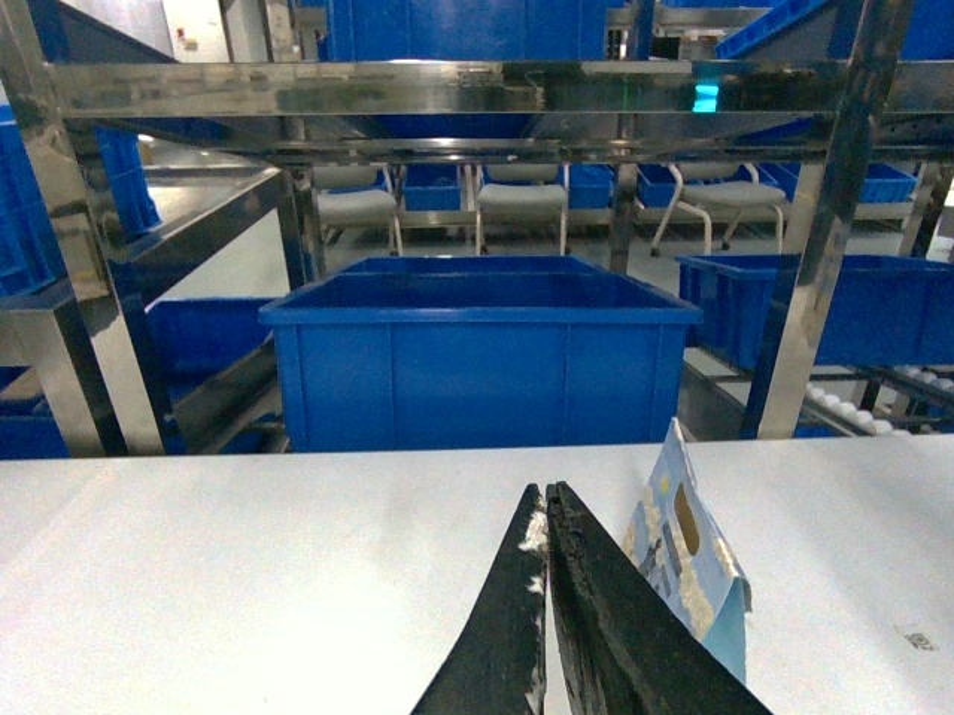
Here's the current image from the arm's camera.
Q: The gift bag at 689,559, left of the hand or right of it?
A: right
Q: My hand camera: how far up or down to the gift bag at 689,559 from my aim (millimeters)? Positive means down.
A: +173
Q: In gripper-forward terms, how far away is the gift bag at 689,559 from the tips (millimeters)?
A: 142
